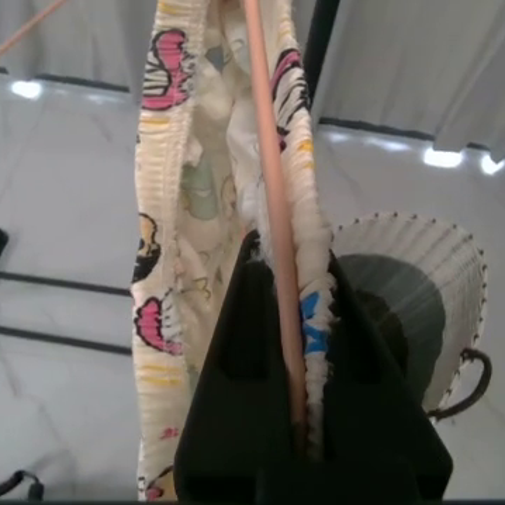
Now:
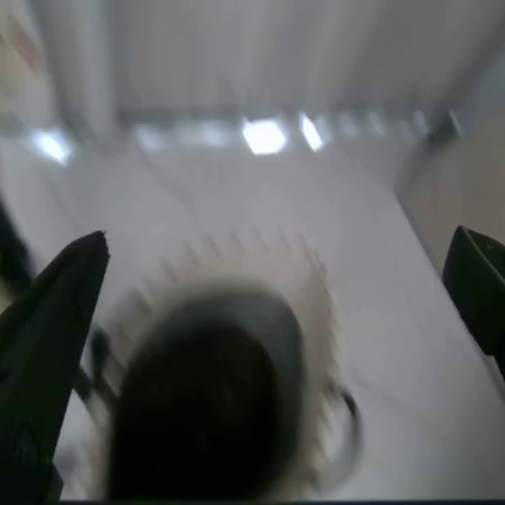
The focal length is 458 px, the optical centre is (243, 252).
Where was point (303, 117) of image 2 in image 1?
[485, 155]
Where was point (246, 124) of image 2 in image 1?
[429, 150]
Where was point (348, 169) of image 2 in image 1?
out of view
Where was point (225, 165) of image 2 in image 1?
[400, 179]
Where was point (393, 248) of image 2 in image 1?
out of view
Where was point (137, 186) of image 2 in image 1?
[320, 179]
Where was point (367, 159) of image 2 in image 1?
out of view
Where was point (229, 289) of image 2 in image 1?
[392, 267]
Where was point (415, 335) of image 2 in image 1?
out of view
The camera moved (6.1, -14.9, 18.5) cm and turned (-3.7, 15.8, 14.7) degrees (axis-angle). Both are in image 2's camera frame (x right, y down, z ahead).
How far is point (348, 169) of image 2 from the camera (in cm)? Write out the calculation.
In image 1: out of view, so can't triangulate
Depth by eye ≈ 146.6 cm
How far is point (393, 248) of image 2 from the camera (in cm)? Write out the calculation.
In image 1: out of view, so can't triangulate
Depth by eye ≈ 133.8 cm
